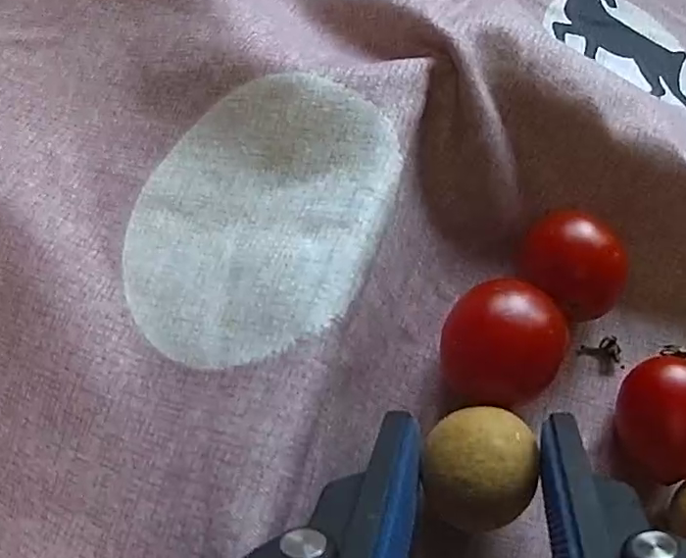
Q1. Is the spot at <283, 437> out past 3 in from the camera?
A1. yes

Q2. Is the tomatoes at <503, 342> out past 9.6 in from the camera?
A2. no

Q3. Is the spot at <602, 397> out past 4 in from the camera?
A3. yes

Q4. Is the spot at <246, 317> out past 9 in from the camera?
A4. no

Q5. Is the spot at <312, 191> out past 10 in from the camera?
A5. no

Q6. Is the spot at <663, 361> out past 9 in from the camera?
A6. no

